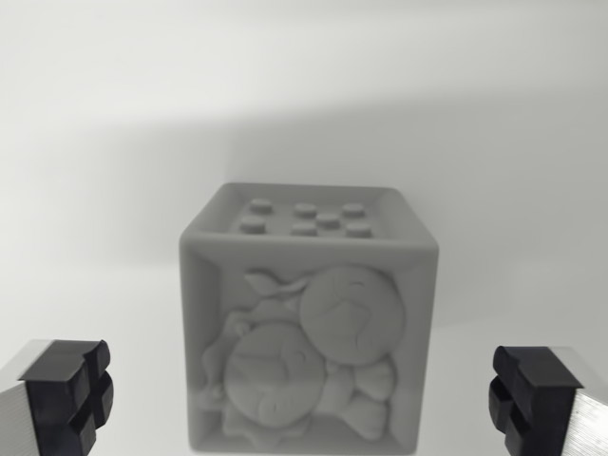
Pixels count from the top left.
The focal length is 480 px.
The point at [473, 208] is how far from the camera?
5.9 inches
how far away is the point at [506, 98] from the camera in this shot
5.6 inches
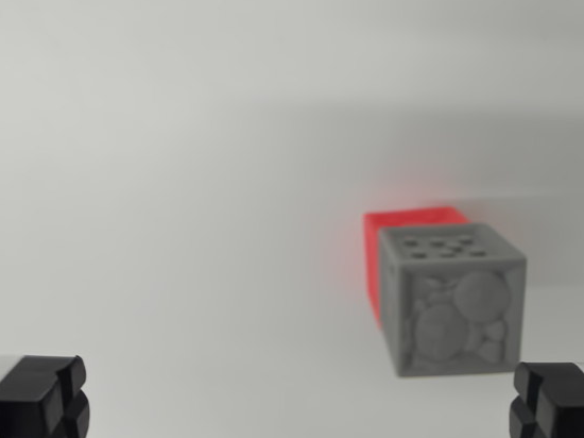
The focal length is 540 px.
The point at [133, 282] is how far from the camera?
13.3 inches
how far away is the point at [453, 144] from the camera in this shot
12.3 inches
